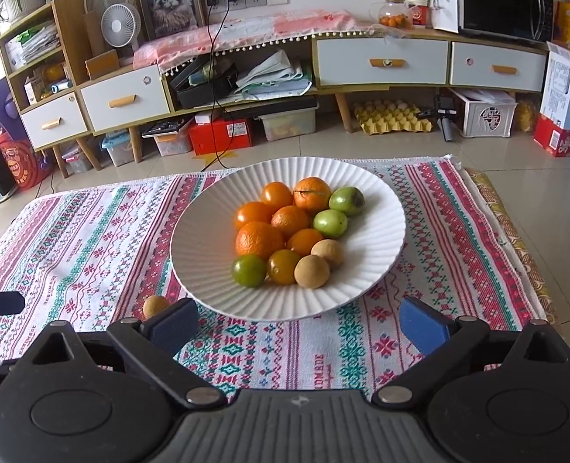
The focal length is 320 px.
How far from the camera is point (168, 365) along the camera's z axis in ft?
0.222

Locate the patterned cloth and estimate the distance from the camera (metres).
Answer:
(83, 243), 0.370 metres

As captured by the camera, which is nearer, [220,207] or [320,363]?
[320,363]

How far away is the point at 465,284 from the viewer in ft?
0.815

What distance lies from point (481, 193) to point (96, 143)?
1.443m

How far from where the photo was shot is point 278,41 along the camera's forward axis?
3.113ft

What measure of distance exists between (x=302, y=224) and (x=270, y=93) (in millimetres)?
865

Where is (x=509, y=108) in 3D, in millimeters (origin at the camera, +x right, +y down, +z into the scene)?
(887, -487, 995)

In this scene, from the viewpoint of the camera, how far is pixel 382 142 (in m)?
1.123

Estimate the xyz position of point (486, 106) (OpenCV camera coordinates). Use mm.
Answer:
(770, -479, 1003)

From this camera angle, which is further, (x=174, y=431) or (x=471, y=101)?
(x=471, y=101)

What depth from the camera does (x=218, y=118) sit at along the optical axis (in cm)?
115.3

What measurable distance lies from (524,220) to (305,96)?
2.763 ft

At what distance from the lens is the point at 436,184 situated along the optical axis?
13.99 inches

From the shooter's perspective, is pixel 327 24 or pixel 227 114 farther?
pixel 227 114

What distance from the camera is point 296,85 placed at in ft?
3.321

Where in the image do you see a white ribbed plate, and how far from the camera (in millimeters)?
(214, 208), 334 millimeters

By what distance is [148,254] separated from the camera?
0.329 metres

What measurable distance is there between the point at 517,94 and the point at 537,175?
1.326ft
